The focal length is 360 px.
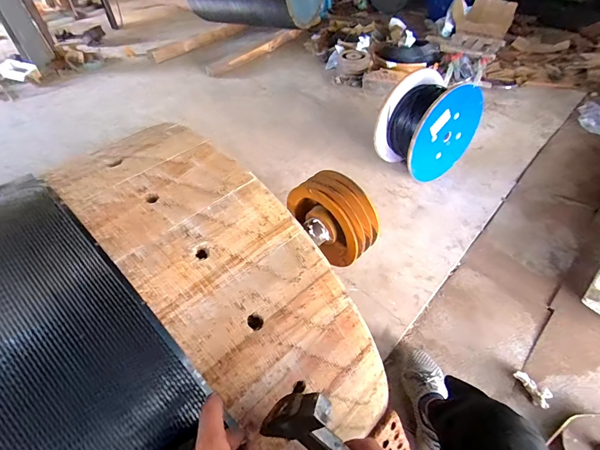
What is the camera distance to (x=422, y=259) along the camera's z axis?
4.106ft

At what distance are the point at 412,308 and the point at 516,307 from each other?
1.046 ft

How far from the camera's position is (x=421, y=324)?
1.074 meters

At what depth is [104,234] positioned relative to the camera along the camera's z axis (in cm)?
36.6

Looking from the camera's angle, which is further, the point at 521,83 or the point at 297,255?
the point at 521,83

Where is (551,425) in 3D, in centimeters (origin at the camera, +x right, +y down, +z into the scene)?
(63.6, 50.8, 88.1)

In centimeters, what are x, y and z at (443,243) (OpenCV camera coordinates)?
(53.6, 7.0, 131.2)

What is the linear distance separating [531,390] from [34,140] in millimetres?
2508

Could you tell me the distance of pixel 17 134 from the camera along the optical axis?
2.046 meters

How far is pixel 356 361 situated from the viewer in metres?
0.428

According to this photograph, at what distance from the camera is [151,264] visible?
35.7 centimetres

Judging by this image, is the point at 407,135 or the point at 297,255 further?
the point at 407,135

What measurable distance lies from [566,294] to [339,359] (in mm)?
1062

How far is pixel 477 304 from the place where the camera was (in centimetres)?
109.7

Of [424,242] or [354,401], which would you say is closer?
[354,401]

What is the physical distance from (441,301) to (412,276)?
131 mm

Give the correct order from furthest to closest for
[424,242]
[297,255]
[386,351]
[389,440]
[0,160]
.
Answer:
[0,160], [424,242], [386,351], [389,440], [297,255]

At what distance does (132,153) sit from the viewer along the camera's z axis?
46.6cm

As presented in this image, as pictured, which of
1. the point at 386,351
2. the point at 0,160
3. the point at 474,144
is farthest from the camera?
the point at 0,160

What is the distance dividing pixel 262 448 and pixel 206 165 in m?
0.315

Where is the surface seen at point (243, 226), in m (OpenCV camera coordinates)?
(-0.062, 0.002, 0.399)

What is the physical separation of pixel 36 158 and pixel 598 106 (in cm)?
297.0

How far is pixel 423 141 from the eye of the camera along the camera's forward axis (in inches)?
53.86
